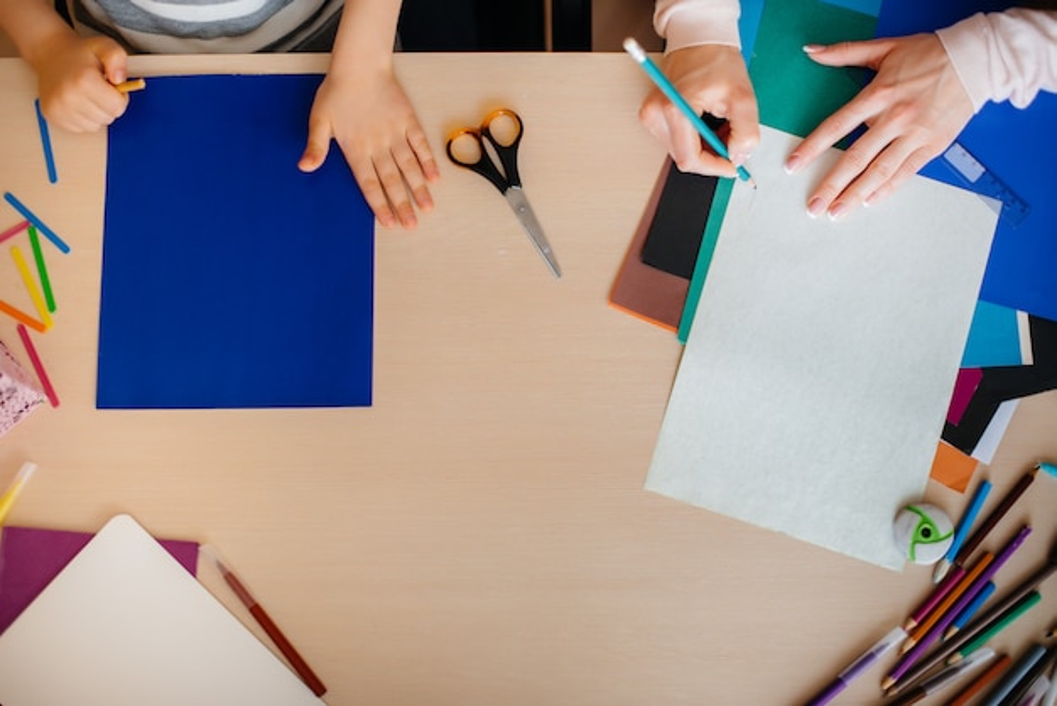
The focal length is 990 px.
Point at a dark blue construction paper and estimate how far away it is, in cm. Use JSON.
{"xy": [232, 254], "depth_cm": 78.9}
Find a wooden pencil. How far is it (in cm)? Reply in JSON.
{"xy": [995, 515], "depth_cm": 77.4}
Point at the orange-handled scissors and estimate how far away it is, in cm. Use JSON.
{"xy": [505, 178], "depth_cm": 79.0}
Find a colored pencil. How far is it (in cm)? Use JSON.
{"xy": [953, 612], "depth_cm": 76.6}
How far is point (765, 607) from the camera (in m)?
0.763
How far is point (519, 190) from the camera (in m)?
0.787
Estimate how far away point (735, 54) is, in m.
0.791
